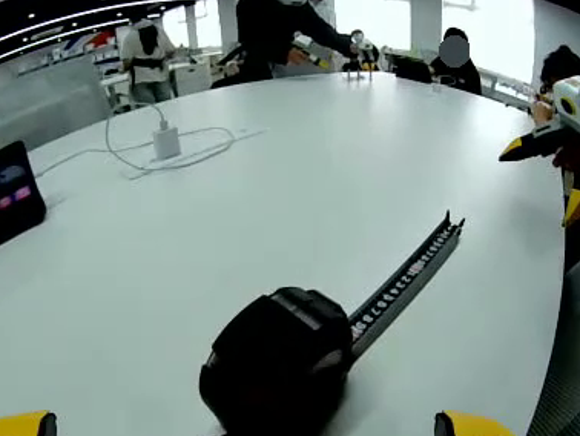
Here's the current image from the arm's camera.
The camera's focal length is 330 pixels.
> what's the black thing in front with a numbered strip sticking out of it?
a tape measure
> Has the spot located at (278, 369) got more than 60 mm of space between it and the camera? (yes/no)
Yes.
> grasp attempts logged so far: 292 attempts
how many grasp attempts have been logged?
292 grasp attempts have been logged so far.
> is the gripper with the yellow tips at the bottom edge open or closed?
open
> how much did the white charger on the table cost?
can't tell from a photo
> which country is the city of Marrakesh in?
Morocco
> Estimate the distance from the camera to the spot at (37, 389).
Roughly 172 mm.
